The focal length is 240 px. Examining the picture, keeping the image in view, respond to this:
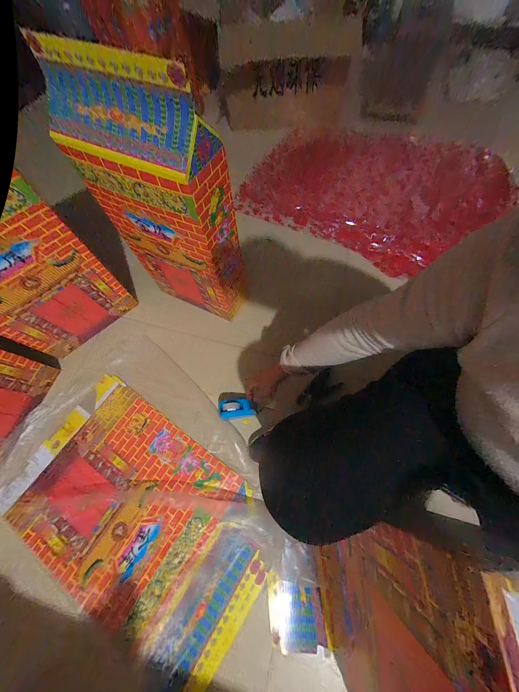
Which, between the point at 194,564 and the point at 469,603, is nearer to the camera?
the point at 469,603

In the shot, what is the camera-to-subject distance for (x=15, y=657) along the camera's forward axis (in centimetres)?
62.0

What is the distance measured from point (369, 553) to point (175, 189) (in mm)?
650

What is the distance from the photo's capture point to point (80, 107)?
16.15 inches

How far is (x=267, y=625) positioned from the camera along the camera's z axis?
542 mm

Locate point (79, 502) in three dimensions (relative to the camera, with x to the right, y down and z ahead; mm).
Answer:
(-494, 429, 649)

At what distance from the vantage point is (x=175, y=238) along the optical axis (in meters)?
0.550

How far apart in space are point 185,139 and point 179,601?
949mm

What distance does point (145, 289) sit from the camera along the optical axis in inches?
35.62

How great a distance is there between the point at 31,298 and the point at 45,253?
0.135 metres

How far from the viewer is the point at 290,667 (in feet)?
1.690

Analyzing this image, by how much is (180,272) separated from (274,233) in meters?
0.511

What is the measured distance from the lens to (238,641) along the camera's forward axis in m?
0.531

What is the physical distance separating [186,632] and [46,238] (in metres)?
0.968

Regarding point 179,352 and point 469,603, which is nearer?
point 469,603

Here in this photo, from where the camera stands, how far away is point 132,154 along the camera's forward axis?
0.410 metres

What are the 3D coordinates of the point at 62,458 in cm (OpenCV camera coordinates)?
(-57.7, 32.9, 69.1)

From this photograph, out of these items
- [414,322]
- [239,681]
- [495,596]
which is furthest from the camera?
[239,681]

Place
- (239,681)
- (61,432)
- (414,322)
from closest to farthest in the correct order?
1. (414,322)
2. (239,681)
3. (61,432)

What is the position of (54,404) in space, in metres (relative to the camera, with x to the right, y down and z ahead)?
(-0.648, 0.186, 0.745)

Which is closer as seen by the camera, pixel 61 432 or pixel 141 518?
pixel 141 518

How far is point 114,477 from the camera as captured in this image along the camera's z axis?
0.666 metres

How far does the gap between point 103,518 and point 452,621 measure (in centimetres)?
75.8
